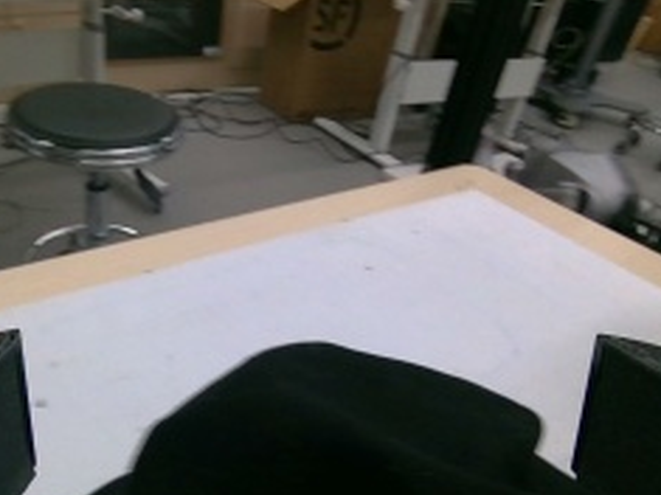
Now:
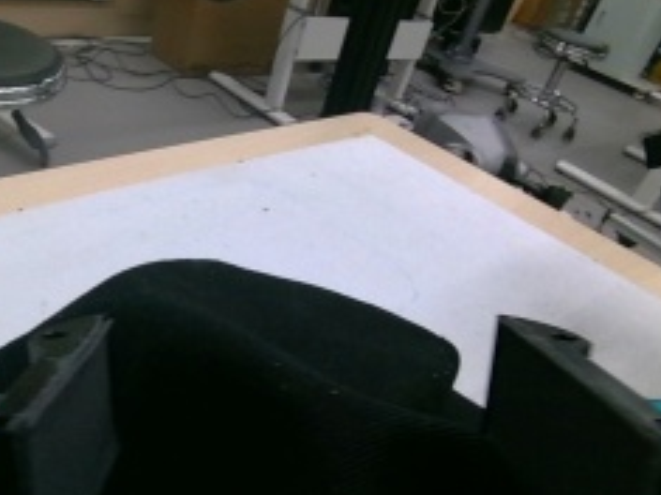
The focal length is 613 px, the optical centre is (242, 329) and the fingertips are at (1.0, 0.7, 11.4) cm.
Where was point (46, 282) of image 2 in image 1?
[171, 338]
